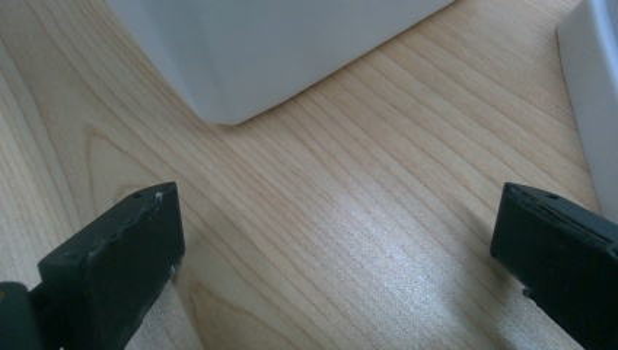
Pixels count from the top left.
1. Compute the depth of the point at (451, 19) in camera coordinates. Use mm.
144
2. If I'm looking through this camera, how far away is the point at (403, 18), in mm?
127
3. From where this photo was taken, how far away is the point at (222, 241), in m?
0.100
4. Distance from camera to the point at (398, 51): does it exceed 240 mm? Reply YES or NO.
NO
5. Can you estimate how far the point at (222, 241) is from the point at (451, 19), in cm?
13.8
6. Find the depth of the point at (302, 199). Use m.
0.106
